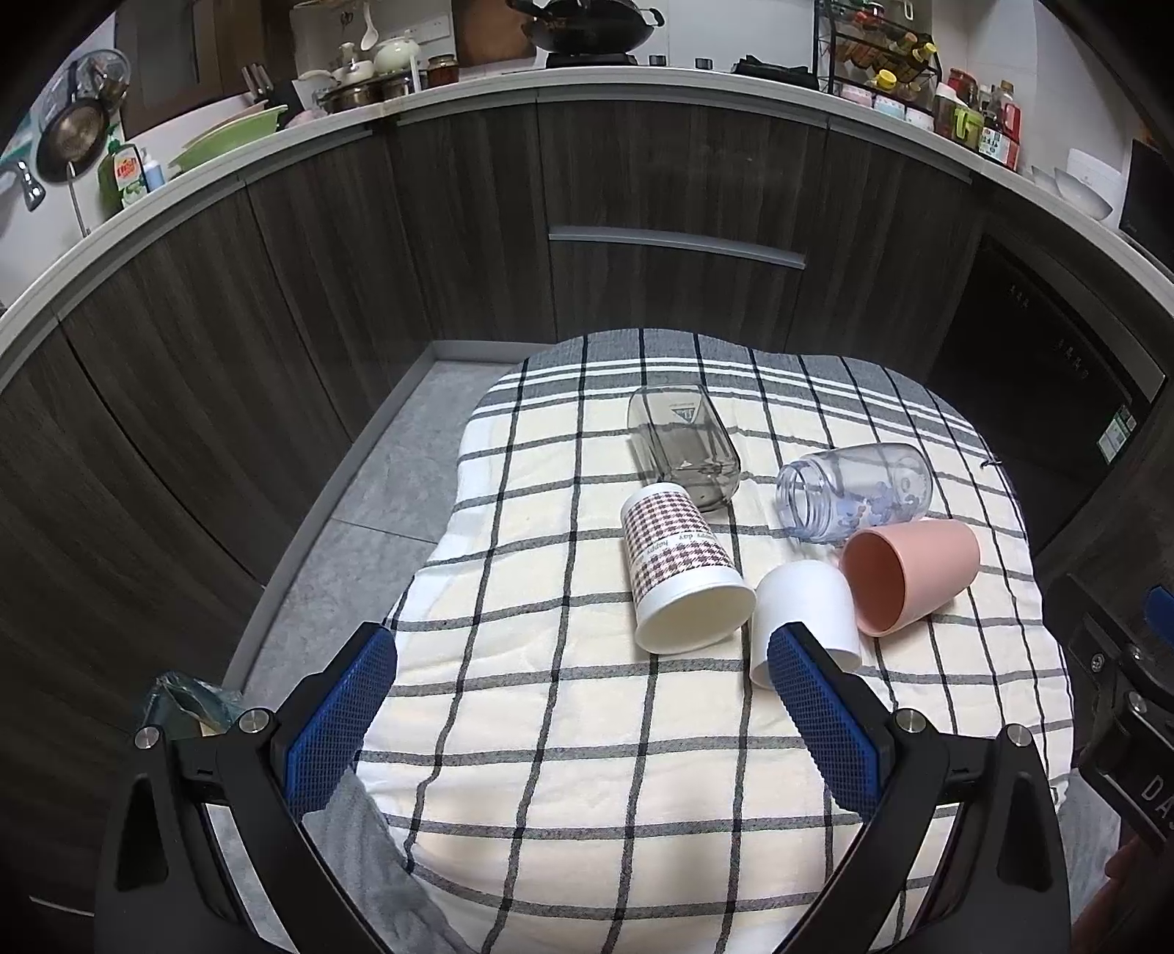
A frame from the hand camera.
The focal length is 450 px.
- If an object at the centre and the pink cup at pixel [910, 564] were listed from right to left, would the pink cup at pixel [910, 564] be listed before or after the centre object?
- Before.
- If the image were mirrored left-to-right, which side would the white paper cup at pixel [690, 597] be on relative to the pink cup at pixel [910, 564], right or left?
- Right.
